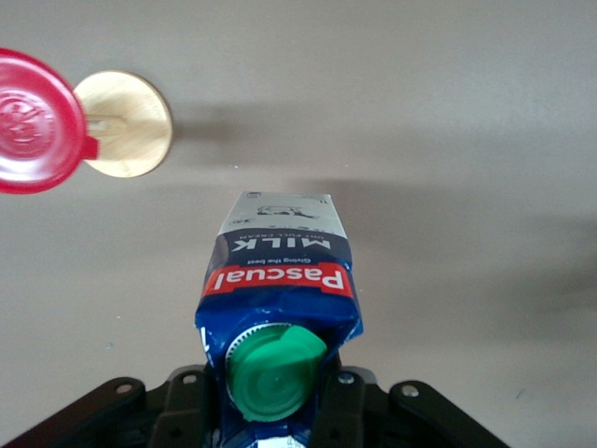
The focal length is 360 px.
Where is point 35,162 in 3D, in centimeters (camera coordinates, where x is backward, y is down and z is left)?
(-17.5, -3.2, 12.9)

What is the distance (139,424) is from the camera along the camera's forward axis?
106 millimetres

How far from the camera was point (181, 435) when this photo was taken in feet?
0.276

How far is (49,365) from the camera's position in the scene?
20.98 inches

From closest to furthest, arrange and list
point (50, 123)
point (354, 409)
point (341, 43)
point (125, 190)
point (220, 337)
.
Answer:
point (354, 409) < point (220, 337) < point (50, 123) < point (341, 43) < point (125, 190)

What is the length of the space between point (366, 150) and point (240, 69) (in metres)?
0.182

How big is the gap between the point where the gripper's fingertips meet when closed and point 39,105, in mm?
165

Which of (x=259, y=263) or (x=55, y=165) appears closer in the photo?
(x=259, y=263)

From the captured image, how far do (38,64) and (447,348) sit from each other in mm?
558

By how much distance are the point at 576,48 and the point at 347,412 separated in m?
0.528

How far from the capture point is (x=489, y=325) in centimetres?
52.2

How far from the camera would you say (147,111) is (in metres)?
0.433

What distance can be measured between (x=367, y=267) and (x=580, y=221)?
0.963 feet

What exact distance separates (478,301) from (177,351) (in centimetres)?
44.2

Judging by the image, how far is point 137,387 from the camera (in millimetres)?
111

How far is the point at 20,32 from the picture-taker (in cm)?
41.6

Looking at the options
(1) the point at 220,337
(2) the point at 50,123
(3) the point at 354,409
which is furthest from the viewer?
(2) the point at 50,123

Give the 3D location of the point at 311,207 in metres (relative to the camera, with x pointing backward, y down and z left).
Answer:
(-0.216, -0.012, -0.006)

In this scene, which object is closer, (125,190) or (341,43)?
(341,43)

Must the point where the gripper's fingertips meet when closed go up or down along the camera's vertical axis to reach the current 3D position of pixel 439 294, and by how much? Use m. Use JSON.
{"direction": "down", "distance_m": 0.032}

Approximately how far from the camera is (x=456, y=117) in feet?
1.465

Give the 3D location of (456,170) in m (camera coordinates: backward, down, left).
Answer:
(-0.463, -0.074, -0.200)

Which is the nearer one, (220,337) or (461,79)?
(220,337)

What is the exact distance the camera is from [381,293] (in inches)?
19.97

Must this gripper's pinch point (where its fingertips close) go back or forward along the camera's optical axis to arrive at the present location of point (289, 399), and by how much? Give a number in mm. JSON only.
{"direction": "back", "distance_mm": 41}

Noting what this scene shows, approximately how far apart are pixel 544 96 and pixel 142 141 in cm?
49.8

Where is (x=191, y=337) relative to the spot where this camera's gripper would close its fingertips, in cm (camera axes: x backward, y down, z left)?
(-35.9, 9.6, 14.9)
